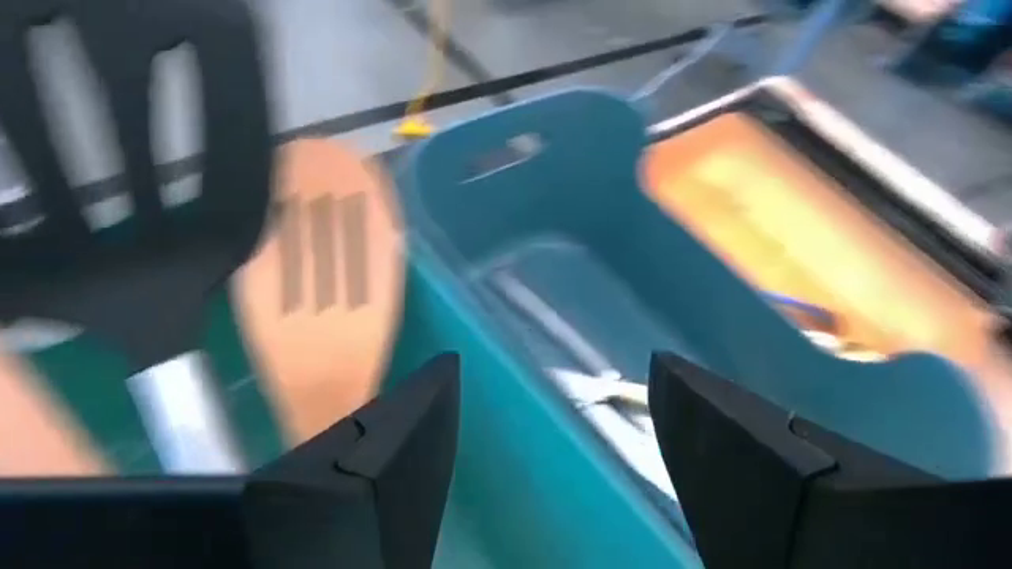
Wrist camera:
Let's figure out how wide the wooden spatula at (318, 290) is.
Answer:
about 5.8 centimetres
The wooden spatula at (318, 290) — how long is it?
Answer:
about 10.1 centimetres
